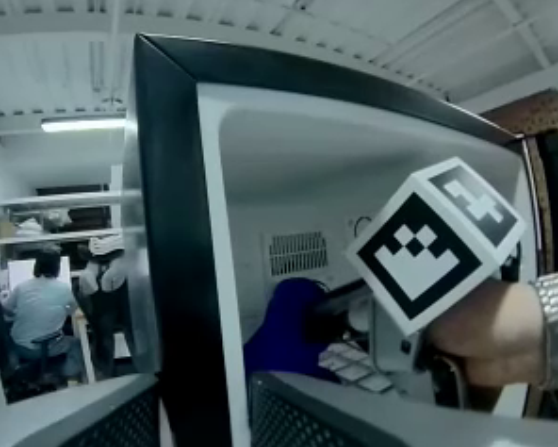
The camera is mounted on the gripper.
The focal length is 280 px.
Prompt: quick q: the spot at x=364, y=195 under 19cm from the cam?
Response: no

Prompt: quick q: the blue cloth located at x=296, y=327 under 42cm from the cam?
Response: yes

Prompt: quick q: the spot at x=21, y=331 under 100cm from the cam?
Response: no

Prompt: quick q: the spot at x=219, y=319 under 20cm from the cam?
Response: yes

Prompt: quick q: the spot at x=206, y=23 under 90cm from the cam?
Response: no

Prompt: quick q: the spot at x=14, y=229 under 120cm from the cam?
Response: no

